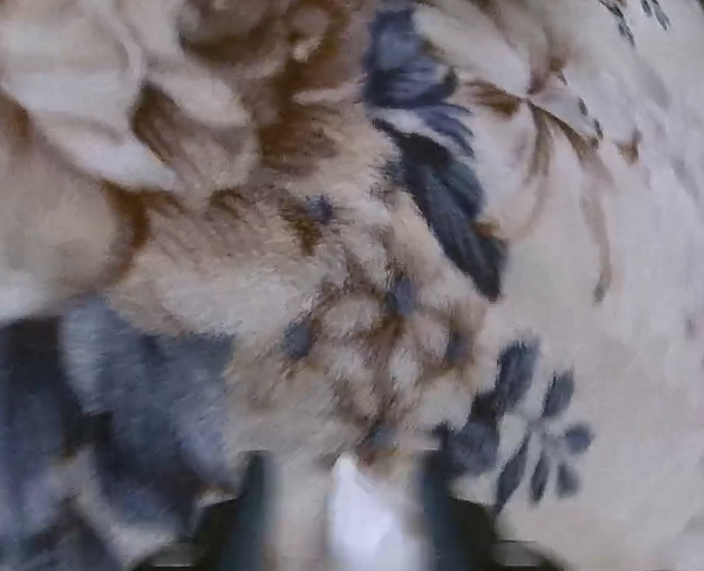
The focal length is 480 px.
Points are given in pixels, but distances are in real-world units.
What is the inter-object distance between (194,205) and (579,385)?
0.139 meters

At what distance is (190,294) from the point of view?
0.109m

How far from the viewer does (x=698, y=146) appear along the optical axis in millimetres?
236

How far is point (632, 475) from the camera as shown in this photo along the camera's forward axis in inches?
6.50

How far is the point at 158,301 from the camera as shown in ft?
0.347

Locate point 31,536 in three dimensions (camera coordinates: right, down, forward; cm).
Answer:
(-7.6, 5.7, 8.3)

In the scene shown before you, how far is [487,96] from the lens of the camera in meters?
0.159

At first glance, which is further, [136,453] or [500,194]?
[500,194]

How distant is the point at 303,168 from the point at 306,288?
3.3cm

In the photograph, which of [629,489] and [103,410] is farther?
[629,489]

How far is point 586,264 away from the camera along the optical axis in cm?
16.6

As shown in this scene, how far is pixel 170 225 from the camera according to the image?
109 millimetres

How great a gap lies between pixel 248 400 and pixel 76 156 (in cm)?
7.4

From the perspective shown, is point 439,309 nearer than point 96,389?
No

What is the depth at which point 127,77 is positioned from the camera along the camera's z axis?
0.108 meters

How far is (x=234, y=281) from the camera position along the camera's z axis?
0.374 ft

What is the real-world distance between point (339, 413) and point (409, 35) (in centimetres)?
12.6

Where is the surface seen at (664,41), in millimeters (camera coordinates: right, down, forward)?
(211, -172, 245)

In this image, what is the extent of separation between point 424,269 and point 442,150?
0.131 ft

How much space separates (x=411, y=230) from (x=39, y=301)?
10.0cm

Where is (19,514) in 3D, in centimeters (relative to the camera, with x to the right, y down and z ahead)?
(-7.8, 5.2, 8.3)
